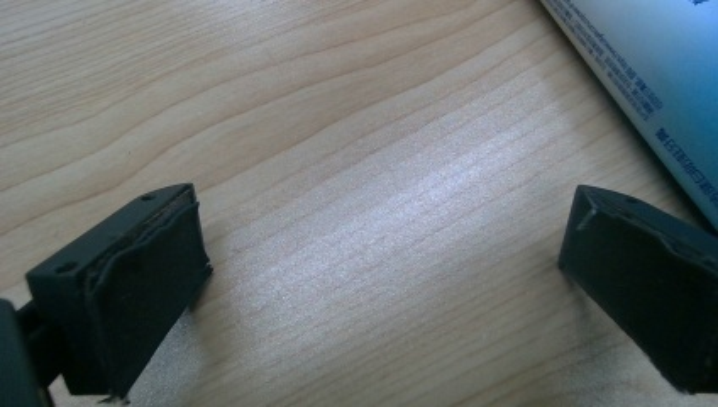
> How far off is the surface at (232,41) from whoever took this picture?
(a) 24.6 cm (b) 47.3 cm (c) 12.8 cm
c
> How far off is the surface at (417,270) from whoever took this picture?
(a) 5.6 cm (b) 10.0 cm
b
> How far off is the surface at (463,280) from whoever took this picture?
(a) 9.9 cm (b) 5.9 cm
a
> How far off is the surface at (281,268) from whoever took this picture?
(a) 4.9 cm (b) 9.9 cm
b
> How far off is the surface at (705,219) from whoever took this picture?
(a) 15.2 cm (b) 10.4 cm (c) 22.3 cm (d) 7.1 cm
b
